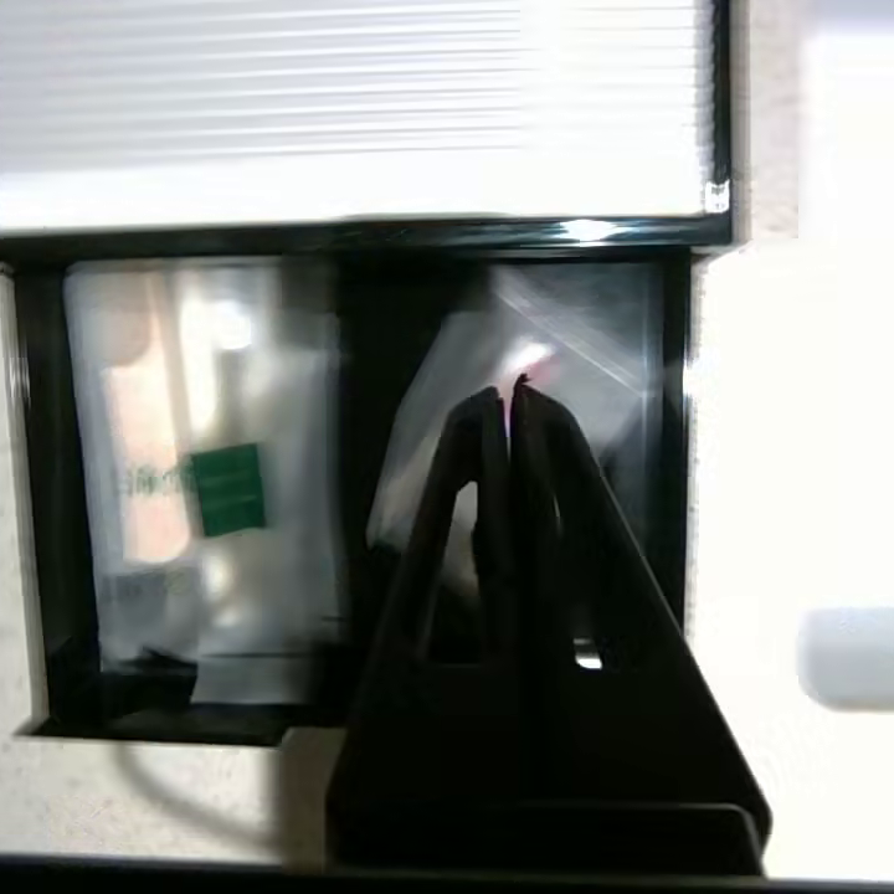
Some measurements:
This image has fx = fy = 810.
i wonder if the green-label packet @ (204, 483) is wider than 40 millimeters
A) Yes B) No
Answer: B
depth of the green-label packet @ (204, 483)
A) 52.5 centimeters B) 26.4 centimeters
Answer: B
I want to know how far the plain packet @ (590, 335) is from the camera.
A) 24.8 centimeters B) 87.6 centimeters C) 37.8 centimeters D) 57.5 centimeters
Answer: A
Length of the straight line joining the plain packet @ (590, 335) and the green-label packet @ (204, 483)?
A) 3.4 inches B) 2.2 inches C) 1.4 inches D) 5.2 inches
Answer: D
